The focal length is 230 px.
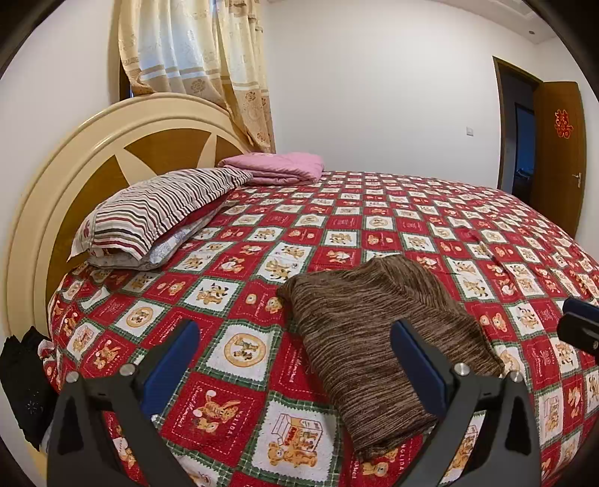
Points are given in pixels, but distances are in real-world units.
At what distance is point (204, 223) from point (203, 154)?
25.37 inches

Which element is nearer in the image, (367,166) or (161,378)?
(161,378)

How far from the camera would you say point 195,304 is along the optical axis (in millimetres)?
324

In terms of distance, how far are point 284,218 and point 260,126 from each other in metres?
1.211

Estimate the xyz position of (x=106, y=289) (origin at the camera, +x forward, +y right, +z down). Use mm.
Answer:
(362, -393, 73)

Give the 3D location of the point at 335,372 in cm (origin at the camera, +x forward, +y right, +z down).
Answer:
(19.1, 4.0, 10.8)

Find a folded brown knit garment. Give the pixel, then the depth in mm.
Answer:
(378, 330), 230 mm

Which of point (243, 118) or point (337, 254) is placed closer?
point (337, 254)

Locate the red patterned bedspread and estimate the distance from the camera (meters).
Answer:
(337, 232), 0.545 meters

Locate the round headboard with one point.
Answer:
(75,180)

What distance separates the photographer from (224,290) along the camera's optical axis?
35.7cm

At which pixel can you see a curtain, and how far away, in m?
[198, 71], 0.819 m

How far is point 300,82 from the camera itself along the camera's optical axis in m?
1.680

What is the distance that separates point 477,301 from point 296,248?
36.8 centimetres

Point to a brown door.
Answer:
(558,149)

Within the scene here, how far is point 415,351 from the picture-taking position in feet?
0.250

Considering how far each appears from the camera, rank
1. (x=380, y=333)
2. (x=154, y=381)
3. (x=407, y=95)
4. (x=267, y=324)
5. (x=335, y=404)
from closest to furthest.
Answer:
1. (x=154, y=381)
2. (x=335, y=404)
3. (x=380, y=333)
4. (x=267, y=324)
5. (x=407, y=95)

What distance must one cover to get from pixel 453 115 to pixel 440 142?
361 millimetres

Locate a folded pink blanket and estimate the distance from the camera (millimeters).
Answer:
[277,168], 1033 millimeters

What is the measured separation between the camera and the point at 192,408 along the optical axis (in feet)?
0.589

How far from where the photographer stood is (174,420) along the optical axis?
16.4 centimetres

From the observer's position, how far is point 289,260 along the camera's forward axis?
43.2 centimetres

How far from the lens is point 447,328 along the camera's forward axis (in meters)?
0.217
